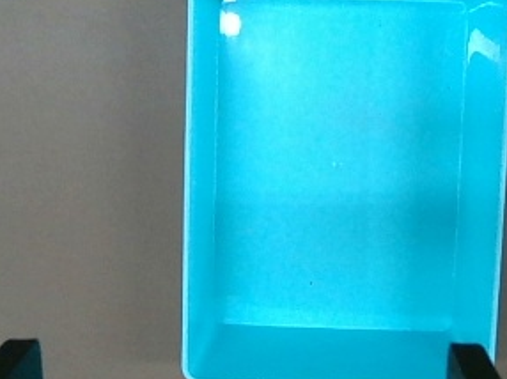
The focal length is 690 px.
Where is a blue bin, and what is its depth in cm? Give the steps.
Location: (495, 0)
Edges: (186, 175), (506, 184)
Size in pixels = sqrt((506 - 186)^2 + (184 - 175)^2) = 320 px
Actual size: about 24.6 cm
Distance from the camera = focal length * actual size / size in pixels = 690 * 24.6 / 320 = 53.0 cm
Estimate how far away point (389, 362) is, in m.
0.571
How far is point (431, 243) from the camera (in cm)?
62.3
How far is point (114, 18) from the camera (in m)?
0.610
